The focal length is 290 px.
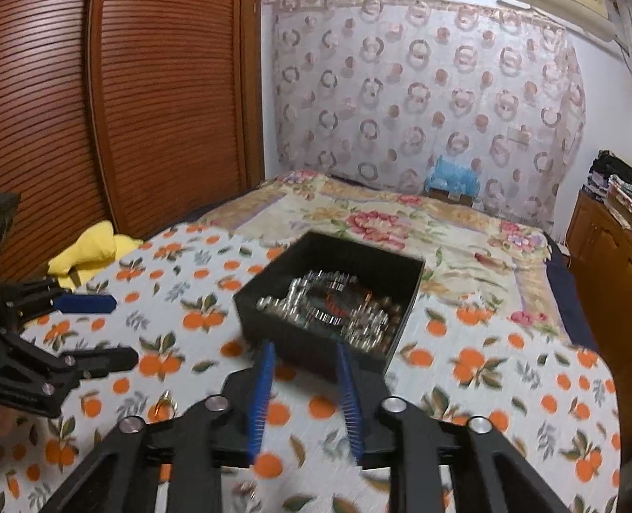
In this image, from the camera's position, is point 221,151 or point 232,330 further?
point 221,151

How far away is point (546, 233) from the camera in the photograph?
3.499 feet

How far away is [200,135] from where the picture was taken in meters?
1.041

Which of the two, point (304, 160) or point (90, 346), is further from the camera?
point (304, 160)

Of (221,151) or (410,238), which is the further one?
(221,151)

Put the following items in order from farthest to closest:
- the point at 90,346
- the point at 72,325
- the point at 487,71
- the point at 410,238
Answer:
the point at 487,71, the point at 410,238, the point at 72,325, the point at 90,346

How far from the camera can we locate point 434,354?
236mm

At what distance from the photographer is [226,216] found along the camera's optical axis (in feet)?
3.286

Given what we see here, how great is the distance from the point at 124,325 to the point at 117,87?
0.830 m

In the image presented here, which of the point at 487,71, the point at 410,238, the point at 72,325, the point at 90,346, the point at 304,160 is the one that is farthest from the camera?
the point at 304,160

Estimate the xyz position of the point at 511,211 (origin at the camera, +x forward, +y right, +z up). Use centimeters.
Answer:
(165.4, 136.8, 34.3)

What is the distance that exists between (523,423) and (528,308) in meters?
0.704

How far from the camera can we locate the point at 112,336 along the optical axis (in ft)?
0.799

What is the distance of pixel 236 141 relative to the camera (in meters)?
1.256

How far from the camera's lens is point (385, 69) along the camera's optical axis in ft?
5.379

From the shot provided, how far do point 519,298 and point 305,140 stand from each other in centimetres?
190.7

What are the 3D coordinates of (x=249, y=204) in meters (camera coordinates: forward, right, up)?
(1.129, -0.266, 0.211)

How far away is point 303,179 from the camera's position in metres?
1.422

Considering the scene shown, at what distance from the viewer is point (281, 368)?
8.93 inches

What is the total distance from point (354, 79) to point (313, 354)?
2.076m

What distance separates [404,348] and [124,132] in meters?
0.980

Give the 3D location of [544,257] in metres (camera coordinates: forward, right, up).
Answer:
(0.939, 0.979, 0.020)

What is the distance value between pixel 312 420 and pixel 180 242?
1.099 feet
